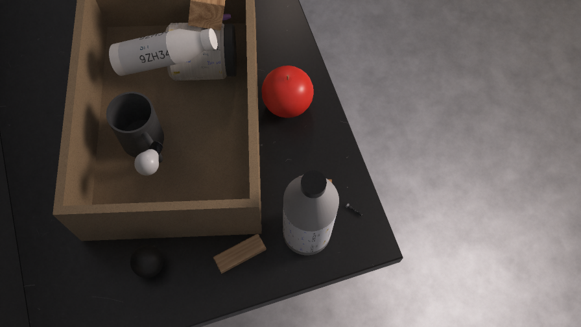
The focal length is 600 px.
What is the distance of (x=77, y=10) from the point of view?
0.885 m

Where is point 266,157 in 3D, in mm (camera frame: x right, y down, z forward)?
(-36, -8, 928)

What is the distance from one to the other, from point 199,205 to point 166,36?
25.5 centimetres

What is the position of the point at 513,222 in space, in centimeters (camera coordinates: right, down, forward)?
(57.9, 15.2, 156.7)

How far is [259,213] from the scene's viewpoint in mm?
796

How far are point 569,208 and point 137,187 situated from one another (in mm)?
1179

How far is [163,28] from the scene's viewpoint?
1015mm

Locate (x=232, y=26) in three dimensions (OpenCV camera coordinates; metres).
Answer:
(-0.089, -0.210, 0.924)

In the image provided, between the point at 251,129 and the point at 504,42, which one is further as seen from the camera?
the point at 504,42

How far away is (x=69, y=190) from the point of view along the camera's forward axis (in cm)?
79.5

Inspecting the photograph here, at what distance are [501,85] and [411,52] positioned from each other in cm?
27.2

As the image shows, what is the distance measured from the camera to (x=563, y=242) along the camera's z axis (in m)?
1.548

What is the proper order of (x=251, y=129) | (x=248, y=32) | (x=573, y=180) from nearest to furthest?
1. (x=251, y=129)
2. (x=248, y=32)
3. (x=573, y=180)

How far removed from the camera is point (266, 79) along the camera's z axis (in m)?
0.914

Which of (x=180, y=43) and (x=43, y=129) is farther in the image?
(x=43, y=129)

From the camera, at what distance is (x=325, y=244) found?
0.864m

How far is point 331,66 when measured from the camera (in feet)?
5.720

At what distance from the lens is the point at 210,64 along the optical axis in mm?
912

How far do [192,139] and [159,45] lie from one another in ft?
0.514

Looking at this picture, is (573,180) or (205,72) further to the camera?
(573,180)

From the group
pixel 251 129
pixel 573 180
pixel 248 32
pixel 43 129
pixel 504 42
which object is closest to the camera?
pixel 251 129

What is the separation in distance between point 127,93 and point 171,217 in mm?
201

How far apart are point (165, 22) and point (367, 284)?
828mm
